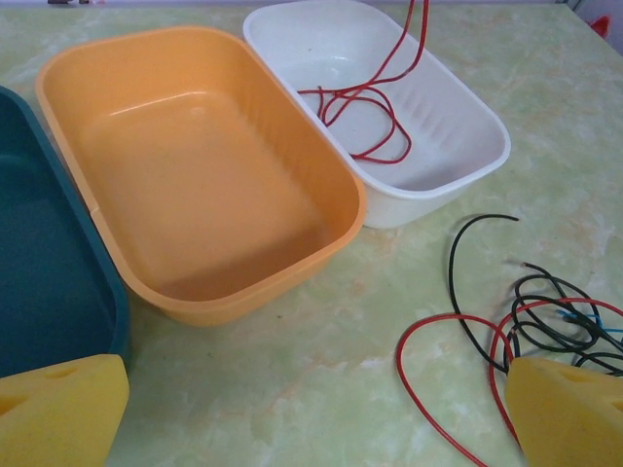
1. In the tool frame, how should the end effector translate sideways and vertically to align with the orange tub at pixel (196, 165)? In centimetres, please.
You'd move 10.4 centimetres left and 3.6 centimetres down.
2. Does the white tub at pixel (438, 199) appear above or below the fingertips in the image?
The white tub at pixel (438, 199) appears above the fingertips in the image.
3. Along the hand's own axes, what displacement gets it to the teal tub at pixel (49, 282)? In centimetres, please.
In the tool frame, the offset from the fingertips to the teal tub at pixel (49, 282) is 17.9 centimetres left, 7.9 centimetres down and 13.2 centimetres forward.
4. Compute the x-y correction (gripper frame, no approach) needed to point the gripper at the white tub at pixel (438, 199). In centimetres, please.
It's 9.4 centimetres right and 5.0 centimetres down in the gripper's frame.
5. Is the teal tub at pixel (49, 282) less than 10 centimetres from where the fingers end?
No
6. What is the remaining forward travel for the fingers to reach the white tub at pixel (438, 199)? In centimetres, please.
Close to 20.6 centimetres.
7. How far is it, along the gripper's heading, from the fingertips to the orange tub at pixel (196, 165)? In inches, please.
Estimated 9.5 inches.
